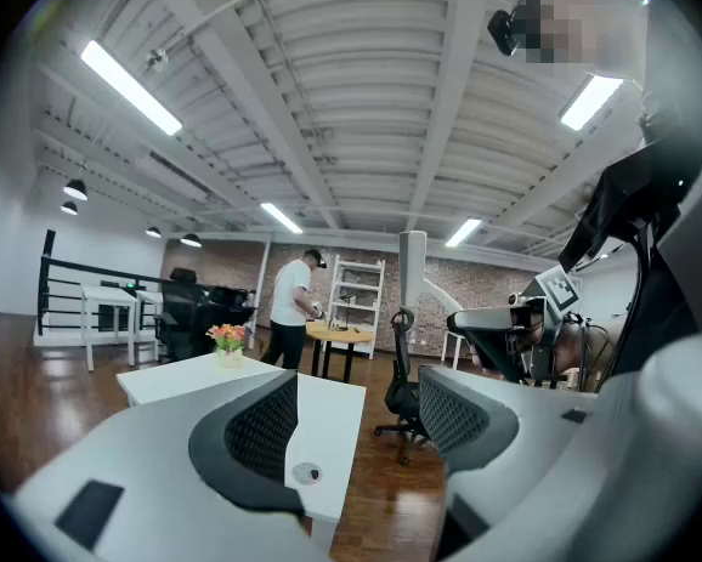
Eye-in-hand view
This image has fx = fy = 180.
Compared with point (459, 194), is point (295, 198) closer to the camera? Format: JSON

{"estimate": false}

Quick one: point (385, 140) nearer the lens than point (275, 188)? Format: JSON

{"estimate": true}

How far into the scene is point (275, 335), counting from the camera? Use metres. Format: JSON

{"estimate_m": 1.68}

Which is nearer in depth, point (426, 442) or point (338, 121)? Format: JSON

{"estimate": "point (426, 442)"}

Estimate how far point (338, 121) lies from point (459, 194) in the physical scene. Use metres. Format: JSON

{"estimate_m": 2.18}

